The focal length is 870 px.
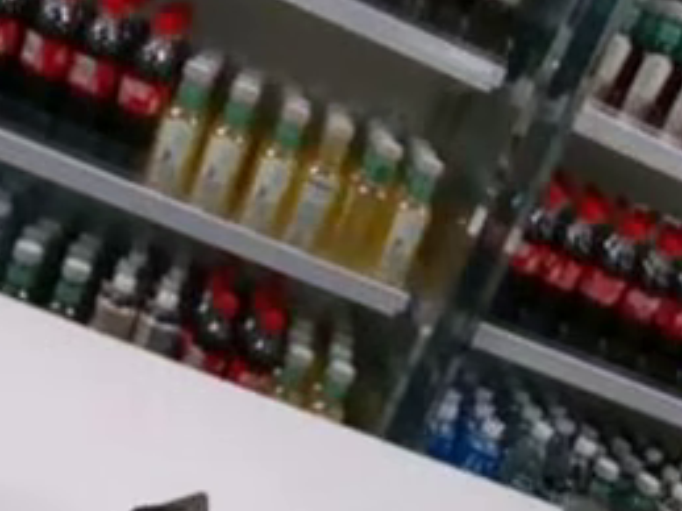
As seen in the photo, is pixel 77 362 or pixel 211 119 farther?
pixel 211 119

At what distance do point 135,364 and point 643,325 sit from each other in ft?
3.47

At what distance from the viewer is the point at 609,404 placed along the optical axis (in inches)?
65.58

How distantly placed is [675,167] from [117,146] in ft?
2.79

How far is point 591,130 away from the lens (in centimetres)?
134.4

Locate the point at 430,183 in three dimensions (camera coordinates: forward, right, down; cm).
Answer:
(132.3, 13.5, -10.7)

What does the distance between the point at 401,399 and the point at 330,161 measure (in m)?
0.37

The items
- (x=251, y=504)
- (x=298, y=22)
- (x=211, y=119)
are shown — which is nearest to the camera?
(x=251, y=504)

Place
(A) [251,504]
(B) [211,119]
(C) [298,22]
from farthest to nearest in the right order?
1. (C) [298,22]
2. (B) [211,119]
3. (A) [251,504]

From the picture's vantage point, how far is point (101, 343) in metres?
0.55

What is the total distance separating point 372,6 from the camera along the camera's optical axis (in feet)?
4.16

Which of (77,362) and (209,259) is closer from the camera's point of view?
(77,362)

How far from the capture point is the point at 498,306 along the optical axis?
1370 millimetres

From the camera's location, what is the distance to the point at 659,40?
4.392ft

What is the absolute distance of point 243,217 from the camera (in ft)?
4.28

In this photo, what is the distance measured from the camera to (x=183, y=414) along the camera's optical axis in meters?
0.51

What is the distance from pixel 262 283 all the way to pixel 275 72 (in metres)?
0.37

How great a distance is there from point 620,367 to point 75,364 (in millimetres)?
1101

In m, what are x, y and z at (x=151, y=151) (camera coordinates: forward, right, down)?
(1.285, -0.279, -0.151)

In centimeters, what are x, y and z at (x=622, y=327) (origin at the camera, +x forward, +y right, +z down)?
(140.6, 45.7, 11.9)

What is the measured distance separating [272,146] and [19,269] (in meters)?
0.42

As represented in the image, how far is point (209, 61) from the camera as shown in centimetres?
129.9
